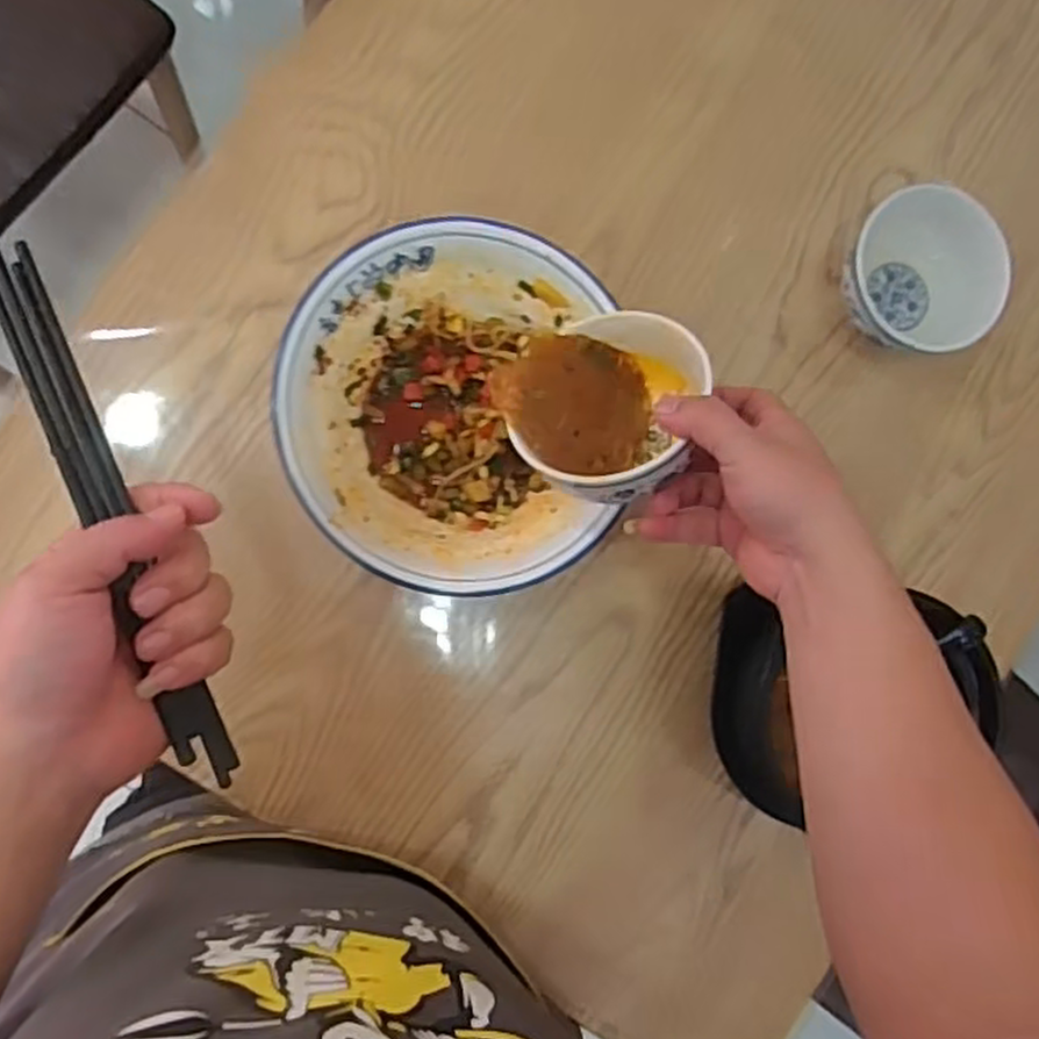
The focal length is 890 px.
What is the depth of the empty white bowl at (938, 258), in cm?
64.1
